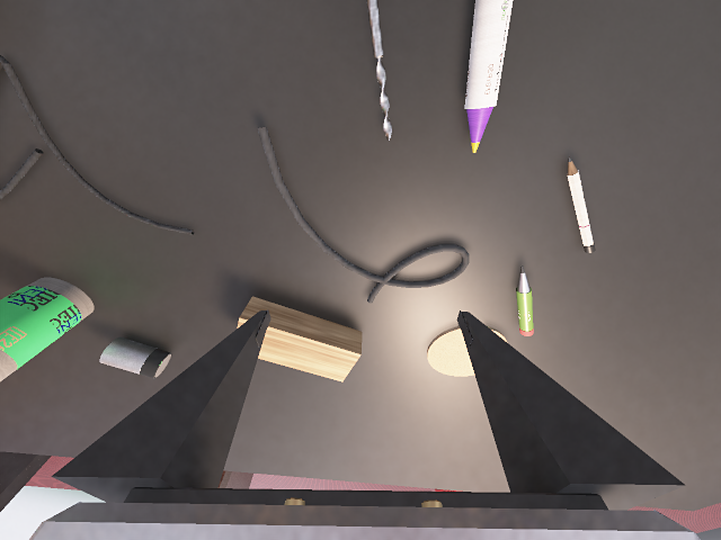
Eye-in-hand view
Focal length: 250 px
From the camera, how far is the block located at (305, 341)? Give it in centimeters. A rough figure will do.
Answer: The depth is 26 cm.
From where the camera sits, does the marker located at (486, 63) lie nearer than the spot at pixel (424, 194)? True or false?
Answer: true
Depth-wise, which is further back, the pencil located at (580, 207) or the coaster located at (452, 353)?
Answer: The coaster is deeper.
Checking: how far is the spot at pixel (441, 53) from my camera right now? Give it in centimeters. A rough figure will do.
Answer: Estimated at 15 cm.
